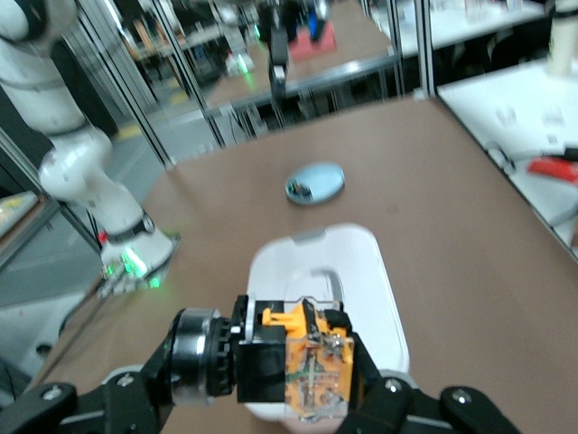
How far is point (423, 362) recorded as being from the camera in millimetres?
586

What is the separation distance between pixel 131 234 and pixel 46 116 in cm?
34.4

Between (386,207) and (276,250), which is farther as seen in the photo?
(386,207)

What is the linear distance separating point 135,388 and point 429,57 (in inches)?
59.29

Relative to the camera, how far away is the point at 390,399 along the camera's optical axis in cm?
10.3

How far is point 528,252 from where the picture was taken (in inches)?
27.30

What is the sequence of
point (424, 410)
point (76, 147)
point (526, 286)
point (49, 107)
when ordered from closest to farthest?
point (424, 410)
point (526, 286)
point (49, 107)
point (76, 147)

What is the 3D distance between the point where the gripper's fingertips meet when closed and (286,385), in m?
0.041

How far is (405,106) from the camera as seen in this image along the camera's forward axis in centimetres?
136.2

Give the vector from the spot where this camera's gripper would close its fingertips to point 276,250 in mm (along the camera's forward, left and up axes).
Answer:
(513, 17, -3)

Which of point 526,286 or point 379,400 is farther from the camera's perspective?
point 526,286

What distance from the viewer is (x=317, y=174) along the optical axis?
111.2 centimetres

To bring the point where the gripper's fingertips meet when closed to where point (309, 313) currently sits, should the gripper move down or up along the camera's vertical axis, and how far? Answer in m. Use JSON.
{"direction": "up", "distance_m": 0.023}

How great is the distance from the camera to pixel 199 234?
107.1 cm

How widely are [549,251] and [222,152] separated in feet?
3.938

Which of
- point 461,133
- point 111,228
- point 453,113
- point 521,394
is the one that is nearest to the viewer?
point 521,394

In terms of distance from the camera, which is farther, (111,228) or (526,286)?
(111,228)

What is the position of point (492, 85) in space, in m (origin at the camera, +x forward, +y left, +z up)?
(1.315, -0.765, 0.505)

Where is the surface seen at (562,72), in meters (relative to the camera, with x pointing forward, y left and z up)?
(1.229, -0.961, 0.516)

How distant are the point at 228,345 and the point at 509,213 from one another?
84.1 cm

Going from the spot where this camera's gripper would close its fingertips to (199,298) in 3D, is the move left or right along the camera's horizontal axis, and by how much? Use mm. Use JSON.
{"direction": "left", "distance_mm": 215}

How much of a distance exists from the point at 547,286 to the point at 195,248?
2.769 feet

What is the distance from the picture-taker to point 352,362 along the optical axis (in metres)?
0.121

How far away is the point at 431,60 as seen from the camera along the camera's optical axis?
4.385ft

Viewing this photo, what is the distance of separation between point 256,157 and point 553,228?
0.976 m

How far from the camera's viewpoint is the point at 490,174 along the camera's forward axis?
0.914 meters

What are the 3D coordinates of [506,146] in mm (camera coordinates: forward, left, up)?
(997, -618, 206)
